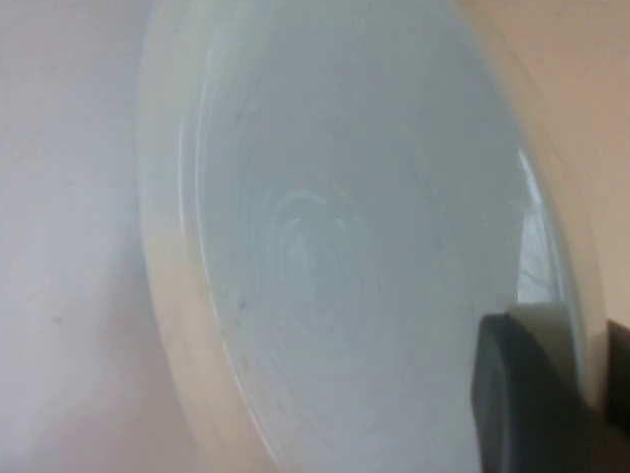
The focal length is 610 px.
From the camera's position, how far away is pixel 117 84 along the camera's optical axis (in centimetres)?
33.0

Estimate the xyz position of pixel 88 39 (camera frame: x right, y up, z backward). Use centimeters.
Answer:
(-12.5, 10.9, -34.0)

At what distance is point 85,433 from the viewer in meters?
0.375

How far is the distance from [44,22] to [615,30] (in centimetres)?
30.6

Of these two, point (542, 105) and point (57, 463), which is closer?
point (542, 105)

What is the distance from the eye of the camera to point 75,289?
1.204 feet

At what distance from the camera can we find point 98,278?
0.354 meters

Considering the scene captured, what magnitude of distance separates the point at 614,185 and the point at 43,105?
312 mm

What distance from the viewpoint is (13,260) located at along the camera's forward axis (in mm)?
396

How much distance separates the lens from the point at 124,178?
33.3 centimetres

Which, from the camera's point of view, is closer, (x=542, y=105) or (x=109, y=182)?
(x=542, y=105)

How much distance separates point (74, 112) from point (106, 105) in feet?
0.092

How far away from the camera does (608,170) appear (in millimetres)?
204

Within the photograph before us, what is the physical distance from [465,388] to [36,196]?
0.312 metres

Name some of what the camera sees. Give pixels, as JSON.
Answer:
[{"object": "plate", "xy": [338, 248]}]

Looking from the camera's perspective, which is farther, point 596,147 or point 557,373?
point 596,147

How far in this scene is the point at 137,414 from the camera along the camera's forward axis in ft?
1.137

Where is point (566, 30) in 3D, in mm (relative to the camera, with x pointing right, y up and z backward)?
(85, 69, -209)
